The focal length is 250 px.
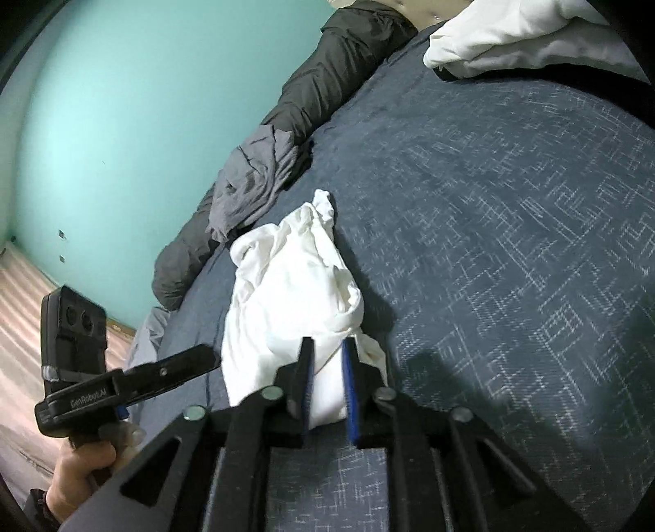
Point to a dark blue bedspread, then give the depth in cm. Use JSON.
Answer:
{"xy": [512, 254], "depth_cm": 11.5}

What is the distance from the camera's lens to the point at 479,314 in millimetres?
118

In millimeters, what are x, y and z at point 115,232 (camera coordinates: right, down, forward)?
(-1327, -298, 1124)

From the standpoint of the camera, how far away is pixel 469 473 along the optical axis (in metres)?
0.045

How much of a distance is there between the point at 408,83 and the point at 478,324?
0.488 metres

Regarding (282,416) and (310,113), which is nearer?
(282,416)

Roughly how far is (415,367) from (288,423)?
91 millimetres

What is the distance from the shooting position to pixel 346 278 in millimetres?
219

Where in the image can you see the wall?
(123, 102)

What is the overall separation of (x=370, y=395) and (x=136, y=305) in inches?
80.97

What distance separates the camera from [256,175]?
2.390 feet

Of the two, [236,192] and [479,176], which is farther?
[236,192]

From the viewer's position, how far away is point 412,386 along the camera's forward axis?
131mm

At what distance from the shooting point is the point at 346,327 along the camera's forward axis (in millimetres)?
177

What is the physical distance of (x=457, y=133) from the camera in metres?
0.199

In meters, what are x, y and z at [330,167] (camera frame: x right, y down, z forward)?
(0.004, -0.222, 0.463)

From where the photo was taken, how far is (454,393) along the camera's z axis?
0.106 metres

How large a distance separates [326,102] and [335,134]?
0.812 ft

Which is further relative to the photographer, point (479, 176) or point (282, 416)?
point (479, 176)
